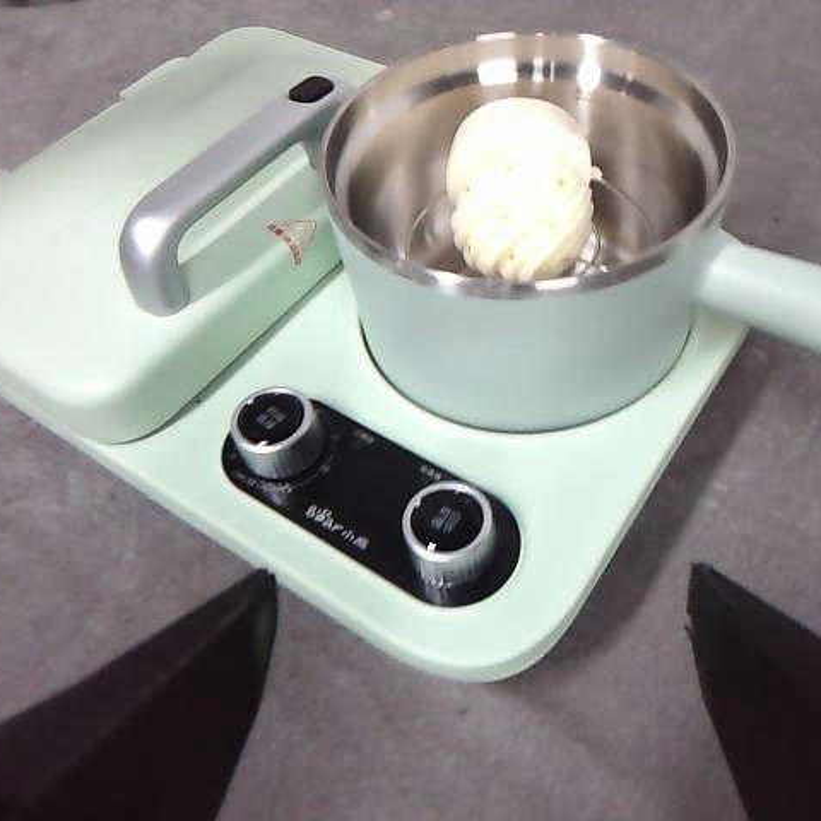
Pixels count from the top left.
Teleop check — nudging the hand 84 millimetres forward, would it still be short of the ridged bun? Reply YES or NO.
YES

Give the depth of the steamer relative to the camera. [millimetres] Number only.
284

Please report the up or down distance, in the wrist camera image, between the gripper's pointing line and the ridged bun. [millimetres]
42 up

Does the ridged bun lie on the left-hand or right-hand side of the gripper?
right

